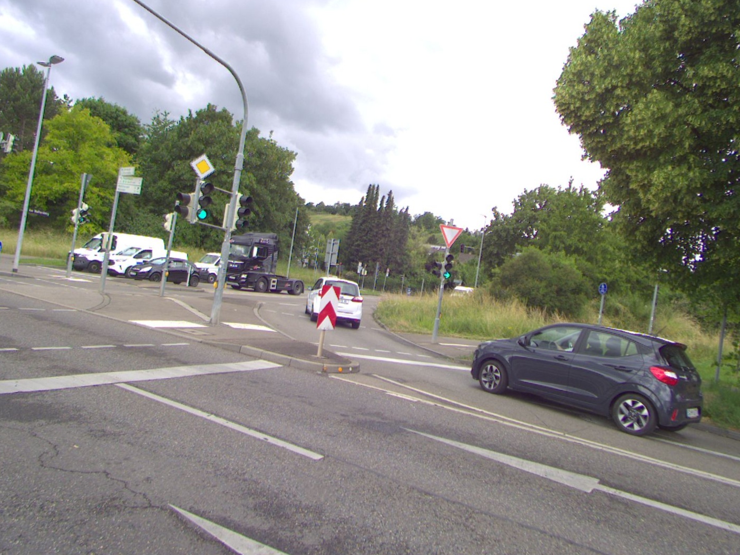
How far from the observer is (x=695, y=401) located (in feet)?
24.8

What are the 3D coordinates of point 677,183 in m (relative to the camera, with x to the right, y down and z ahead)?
(5.45, -1.60, 9.33)

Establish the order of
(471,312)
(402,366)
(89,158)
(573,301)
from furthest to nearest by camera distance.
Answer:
(89,158), (573,301), (471,312), (402,366)

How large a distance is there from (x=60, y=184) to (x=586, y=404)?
49.2 m

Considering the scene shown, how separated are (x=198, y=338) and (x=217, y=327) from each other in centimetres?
213

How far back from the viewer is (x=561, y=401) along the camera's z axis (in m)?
8.54

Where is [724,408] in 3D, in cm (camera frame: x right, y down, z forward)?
(632, 225, 937)

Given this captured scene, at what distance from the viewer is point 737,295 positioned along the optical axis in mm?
11281

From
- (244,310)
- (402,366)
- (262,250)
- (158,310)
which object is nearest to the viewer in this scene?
(402,366)

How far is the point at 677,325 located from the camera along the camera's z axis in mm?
28368

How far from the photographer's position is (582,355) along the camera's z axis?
8.28 metres

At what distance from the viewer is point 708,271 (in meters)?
12.1

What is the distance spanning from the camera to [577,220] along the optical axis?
33773 mm

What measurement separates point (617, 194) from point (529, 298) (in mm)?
13946

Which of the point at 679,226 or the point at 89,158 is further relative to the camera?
the point at 89,158

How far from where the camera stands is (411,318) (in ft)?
76.9

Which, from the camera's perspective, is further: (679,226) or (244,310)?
(244,310)

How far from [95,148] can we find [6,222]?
33.5 ft

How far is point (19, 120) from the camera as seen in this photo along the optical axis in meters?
50.0

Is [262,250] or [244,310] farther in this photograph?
[262,250]

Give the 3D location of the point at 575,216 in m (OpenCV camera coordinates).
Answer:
(13.28, -3.79, 33.97)

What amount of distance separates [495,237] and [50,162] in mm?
38820

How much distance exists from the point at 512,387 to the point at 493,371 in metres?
0.45
